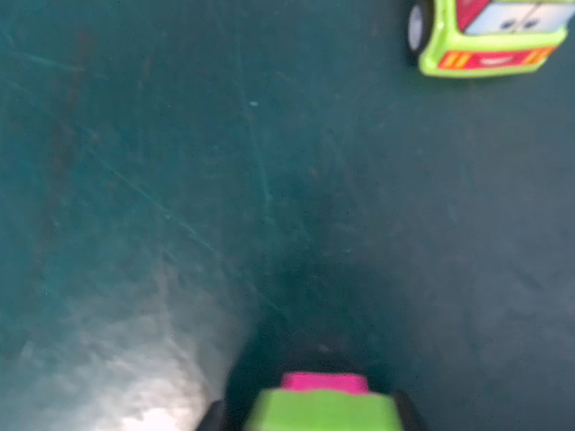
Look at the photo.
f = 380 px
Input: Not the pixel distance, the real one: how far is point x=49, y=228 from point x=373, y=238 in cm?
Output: 8.4cm.
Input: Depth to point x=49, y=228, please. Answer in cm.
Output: 10.1cm.
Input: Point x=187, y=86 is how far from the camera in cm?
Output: 9.7cm.
